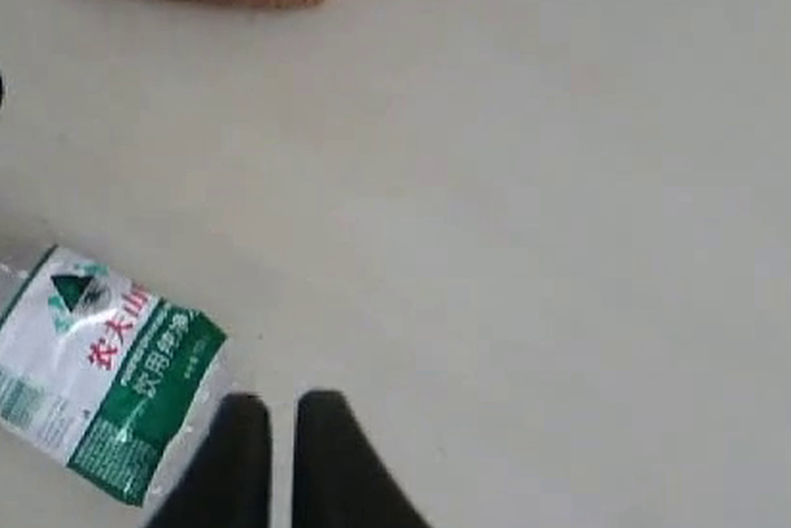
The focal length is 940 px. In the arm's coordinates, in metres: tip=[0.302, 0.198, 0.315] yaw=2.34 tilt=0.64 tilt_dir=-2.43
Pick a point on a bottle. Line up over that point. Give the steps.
Bottle: pixel (108, 373)
Where the gripper would land: (244, 473)
Error right in the image ≈ -0.058 m
Error up in the image ≈ 0.039 m
Image right, in the arm's axes = (cos(yaw), sin(yaw)) = (cos(2.34), sin(2.34)) = (-0.696, 0.718)
Image up, in the arm's axes = (-sin(yaw), cos(yaw)) = (-0.718, -0.696)
Move = error right * image right + error up * image up = -0.058 * (-0.696, 0.718) + 0.039 * (-0.718, -0.696) = (0.012, -0.069) m
Target = tip + move = (0.302, 0.198) + (0.012, -0.069) = (0.314, 0.129) m
Length of the move = sqrt(0.012^2 + (-0.069)^2) = 0.070 m
Lined up already (within 0.02 m)? 0.070 >= 0.02, so no
